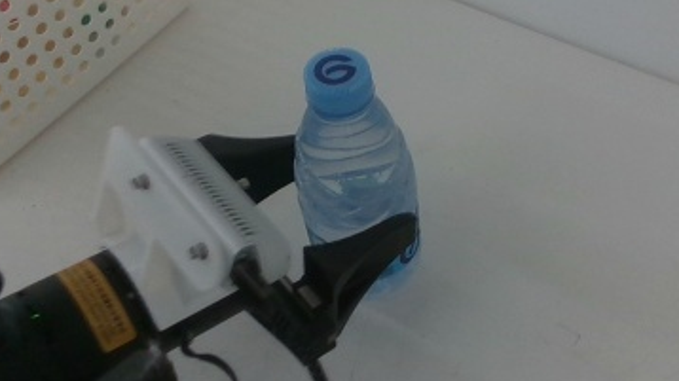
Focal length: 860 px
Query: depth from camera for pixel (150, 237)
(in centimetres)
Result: 35.1
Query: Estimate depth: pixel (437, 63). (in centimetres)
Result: 61.8
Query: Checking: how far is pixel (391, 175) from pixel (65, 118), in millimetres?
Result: 292
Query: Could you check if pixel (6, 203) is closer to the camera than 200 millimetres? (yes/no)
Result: no
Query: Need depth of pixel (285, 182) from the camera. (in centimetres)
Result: 48.0
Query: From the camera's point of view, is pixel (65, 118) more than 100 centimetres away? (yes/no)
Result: no
